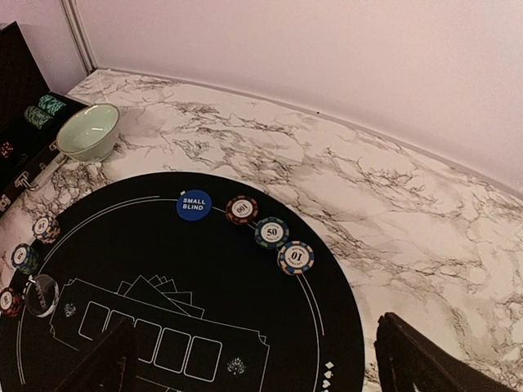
If the image were rotated by four quarter turns, would the teal bowl near [87, 136] sit on the left or right?
Answer:
Left
Which way should the black case near [22, 83] slide to get farther from the centre of the photo, left or right?
Answer:
Left
Going by the picture, should the teal bowl near [87, 136] be shifted right or left to make it more off-centre?
Answer:
Left
